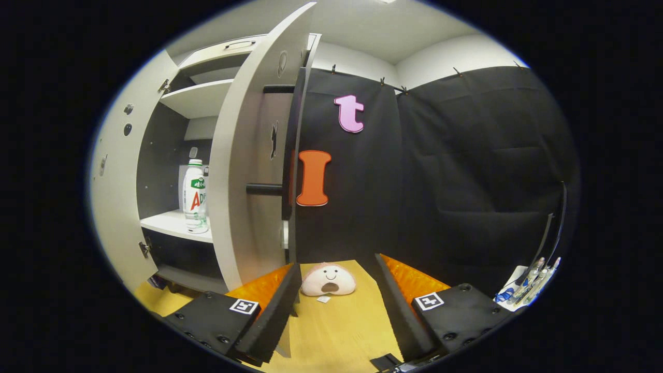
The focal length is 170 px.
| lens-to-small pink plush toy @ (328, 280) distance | 0.536 meters |
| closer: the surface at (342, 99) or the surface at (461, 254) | the surface at (461, 254) |
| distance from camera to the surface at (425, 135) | 0.933 meters |
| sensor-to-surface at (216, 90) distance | 0.326 meters |
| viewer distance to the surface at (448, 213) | 0.786 meters |
